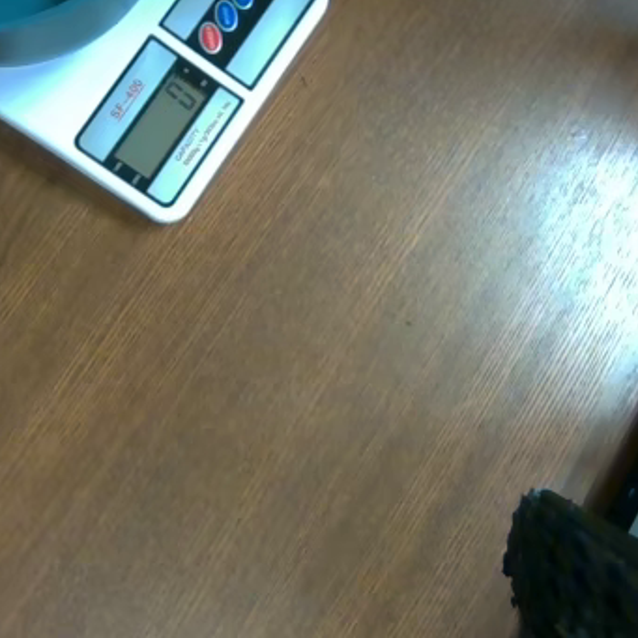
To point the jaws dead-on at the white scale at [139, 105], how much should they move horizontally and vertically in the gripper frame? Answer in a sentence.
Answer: Depth aside, aligning with the white scale needs a move of 0.048 m to the left and 0.028 m up.
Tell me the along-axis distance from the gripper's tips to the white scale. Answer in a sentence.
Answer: The white scale lies ahead of the gripper tips, along the gripper axis, by 0.236 m.
